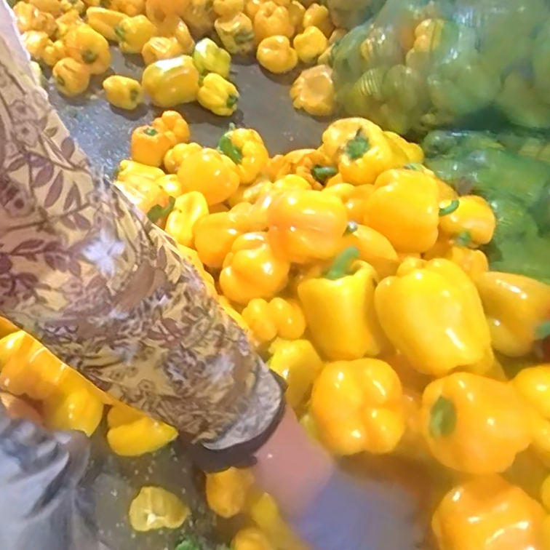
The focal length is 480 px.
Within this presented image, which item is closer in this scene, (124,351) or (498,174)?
(124,351)

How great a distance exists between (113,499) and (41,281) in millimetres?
416

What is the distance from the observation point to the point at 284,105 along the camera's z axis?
1.016 meters

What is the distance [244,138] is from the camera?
30.04 inches

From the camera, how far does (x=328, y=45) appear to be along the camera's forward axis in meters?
1.088

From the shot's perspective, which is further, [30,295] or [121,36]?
[121,36]

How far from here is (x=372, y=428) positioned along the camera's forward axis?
1.335ft

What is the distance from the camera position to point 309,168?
75.7 centimetres

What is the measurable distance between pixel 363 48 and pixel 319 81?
0.186 metres

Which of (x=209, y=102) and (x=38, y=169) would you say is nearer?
(x=38, y=169)

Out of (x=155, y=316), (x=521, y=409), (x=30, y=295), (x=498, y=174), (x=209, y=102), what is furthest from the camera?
(x=209, y=102)

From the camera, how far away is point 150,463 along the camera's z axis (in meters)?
0.566

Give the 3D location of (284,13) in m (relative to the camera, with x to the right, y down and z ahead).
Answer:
(0.024, -0.631, 1.160)

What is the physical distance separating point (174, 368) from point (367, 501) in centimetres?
20.2

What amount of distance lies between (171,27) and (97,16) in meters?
0.176

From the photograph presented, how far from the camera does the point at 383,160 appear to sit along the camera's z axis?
623 mm

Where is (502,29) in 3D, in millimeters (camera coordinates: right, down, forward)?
(338, -366, 715)

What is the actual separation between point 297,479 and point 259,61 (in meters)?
1.023

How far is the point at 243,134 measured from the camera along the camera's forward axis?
76.5 cm

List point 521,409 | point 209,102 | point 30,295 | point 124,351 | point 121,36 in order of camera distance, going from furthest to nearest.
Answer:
point 121,36 → point 209,102 → point 521,409 → point 124,351 → point 30,295

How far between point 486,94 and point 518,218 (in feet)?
0.796

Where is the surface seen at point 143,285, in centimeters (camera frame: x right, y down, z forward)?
(-6.9, 0.6, 25.2)

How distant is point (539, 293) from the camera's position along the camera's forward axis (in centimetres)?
44.7
